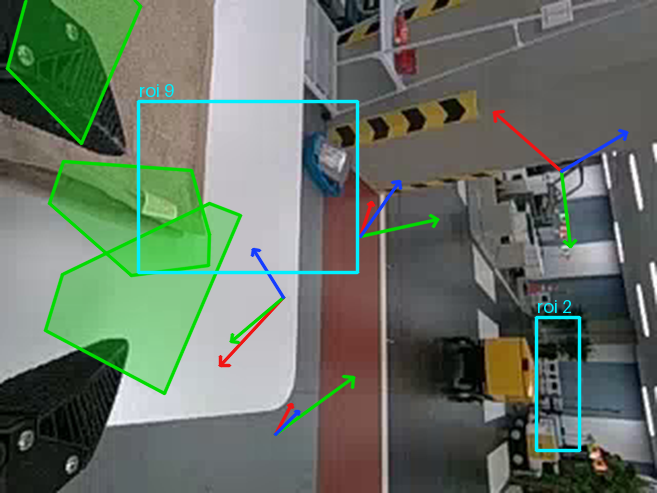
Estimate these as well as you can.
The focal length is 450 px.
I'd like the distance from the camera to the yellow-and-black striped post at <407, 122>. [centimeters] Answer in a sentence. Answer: From where the picture was taken, the yellow-and-black striped post at <407, 122> is about 228 cm away.
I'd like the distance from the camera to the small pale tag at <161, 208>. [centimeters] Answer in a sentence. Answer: Looking through the camera, the small pale tag at <161, 208> is about 28 cm away.
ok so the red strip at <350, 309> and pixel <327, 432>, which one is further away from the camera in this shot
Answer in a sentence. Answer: Seen from the camera, of the red strip at <350, 309> and pixel <327, 432> the further one is the red strip at <350, 309>.
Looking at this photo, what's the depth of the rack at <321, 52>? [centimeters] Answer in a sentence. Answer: The z-distance from the camera to the rack at <321, 52> is 237 cm.
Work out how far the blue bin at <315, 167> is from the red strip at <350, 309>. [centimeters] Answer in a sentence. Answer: The segment joining the blue bin at <315, 167> and the red strip at <350, 309> has a length of 85 cm.
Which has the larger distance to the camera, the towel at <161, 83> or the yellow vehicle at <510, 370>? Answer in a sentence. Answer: Checking the towel at <161, 83> against the yellow vehicle at <510, 370>, the farther from the camera turns out to be the yellow vehicle.
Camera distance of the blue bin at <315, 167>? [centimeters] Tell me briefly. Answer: The blue bin at <315, 167> sits 222 cm from the camera.
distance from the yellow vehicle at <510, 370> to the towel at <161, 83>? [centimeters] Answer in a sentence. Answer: Between the yellow vehicle at <510, 370> and the towel at <161, 83>, the distance is 442 cm.
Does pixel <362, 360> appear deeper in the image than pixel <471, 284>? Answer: nope
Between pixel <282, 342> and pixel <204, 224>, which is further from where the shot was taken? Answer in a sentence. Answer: Looking at pixel <204, 224> and pixel <282, 342>, the one further back is pixel <282, 342>.
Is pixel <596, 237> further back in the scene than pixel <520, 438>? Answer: yep
